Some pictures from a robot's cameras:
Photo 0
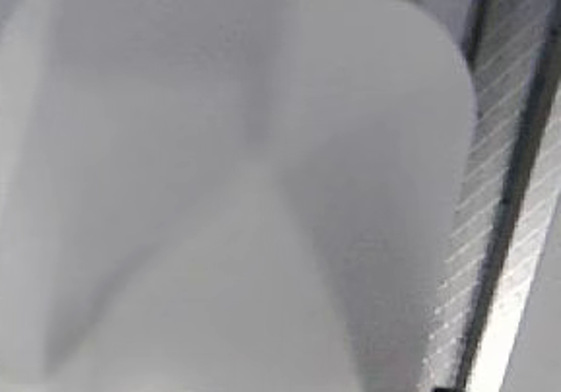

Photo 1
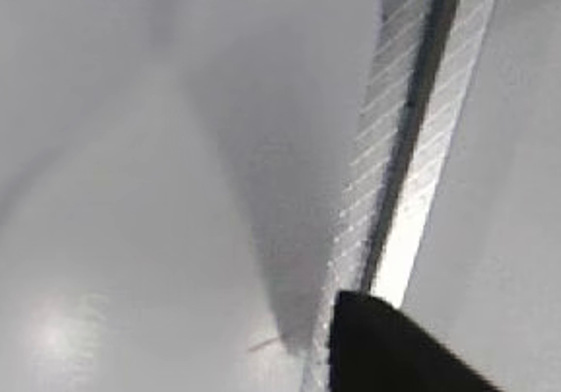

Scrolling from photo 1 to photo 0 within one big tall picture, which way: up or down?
up

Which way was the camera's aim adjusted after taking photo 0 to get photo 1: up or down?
down

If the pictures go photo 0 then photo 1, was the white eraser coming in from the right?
yes

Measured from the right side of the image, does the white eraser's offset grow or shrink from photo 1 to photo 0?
shrink

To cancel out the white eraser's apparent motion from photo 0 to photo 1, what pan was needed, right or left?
left

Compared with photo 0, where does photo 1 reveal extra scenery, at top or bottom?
bottom

